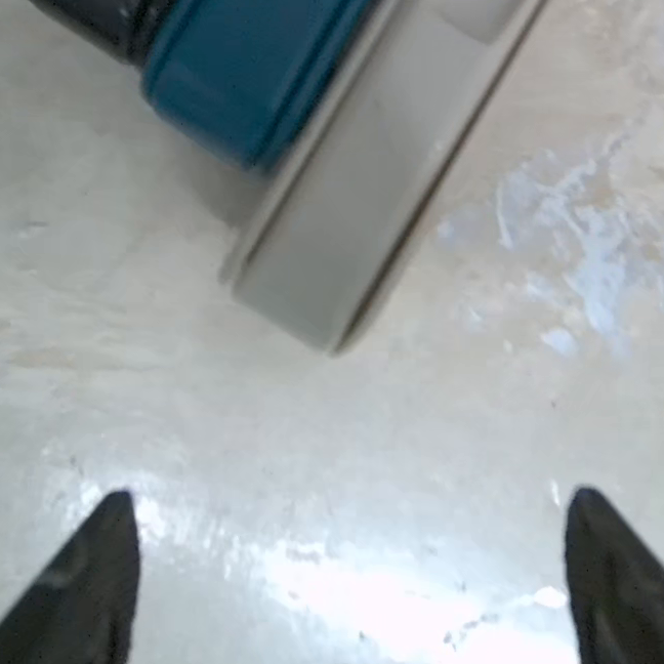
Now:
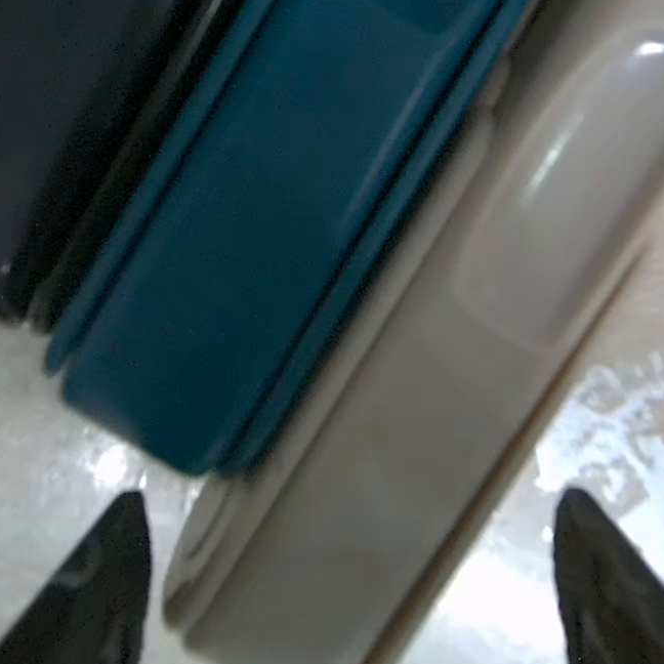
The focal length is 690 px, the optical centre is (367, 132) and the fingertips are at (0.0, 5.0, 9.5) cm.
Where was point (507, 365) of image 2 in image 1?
[462, 61]
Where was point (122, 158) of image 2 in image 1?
out of view
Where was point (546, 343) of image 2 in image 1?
[488, 42]
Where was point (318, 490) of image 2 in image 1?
[328, 167]
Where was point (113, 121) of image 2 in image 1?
out of view
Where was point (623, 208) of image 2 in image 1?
out of view
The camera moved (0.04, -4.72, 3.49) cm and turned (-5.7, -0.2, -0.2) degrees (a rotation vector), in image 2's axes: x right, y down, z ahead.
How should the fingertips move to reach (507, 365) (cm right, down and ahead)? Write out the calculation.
Same point in image 1: (462, 61)
Lens distortion: small
Corrected for the turn = (462, 61) rotated by (5.7, 0.2, 0.2) degrees = (466, -9)
Disparity in y = -9 - 365 = -374 px
Pixels from centre = -9 - 132 = -141 px
Depth = (focal length × move down - pixels from centre × move ahead) / disparity = (690 × (-4.72) - (-141) × 3.49) / (-374) = (-3256.8 - (-492.09)) / (-374) = -2764.71 / (-374) = 7.4 cm
Right of the camera ≈ 1.5 cm
Down from the camera ≈ 2.3 cm
Offset = (right, down, depth) - fingertips = (1.5, 2.3, 7.4) - (0.0, 5.0, 9.5) = (1.5, -2.7, -2.1) cm
Is that point where the fingertips would close? no
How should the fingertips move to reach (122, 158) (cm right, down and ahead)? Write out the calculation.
Same point in image 1: out of view, so can't triangulate
Estimated depth ≈ 7.8 cm
Right of the camera = (x - centre x) × depth / focal length = (122 - 367) × 7.8 / 690 = -2.8 cm
Down from the camera = (y - centre y) × depth / focal length = (158 - 132) × 7.8 / 690 = 0.3 cm
Offset = (right, down, depth) - fingertips = (-2.8, 0.3, 7.8) - (0.0, 5.0, 9.5) = (-2.8, -4.7, -1.7) cm
Is that point where the fingertips would close? no
